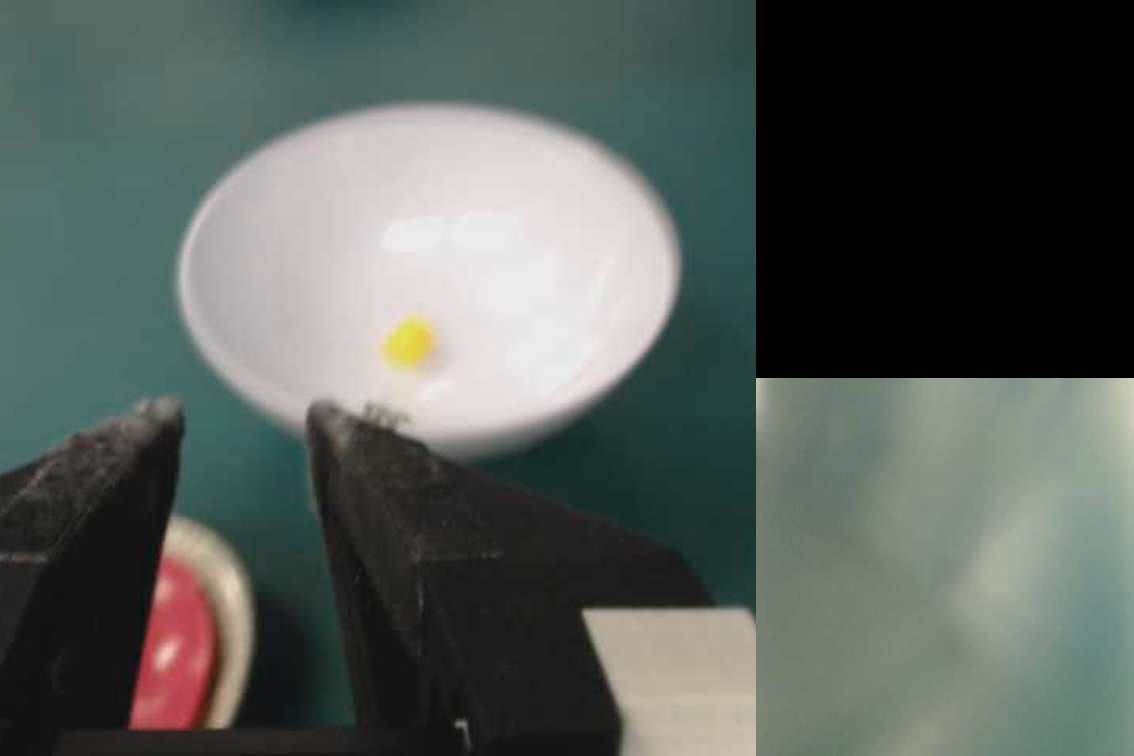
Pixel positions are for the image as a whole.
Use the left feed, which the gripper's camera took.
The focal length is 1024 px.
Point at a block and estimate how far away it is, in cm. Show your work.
Pixel: (408, 341)
Edge pixels: (383, 343), (435, 343)
Apparent size = 435 - 383 = 52 px
True size ≈ 1.8 cm
Depth = focal length × true size / apparent size = 1024 × 1.8 / 52 = 35.4 cm
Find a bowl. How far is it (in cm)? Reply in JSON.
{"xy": [282, 268], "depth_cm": 37.3}
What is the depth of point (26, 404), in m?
0.389
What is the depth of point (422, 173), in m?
0.379
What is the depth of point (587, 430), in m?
0.353
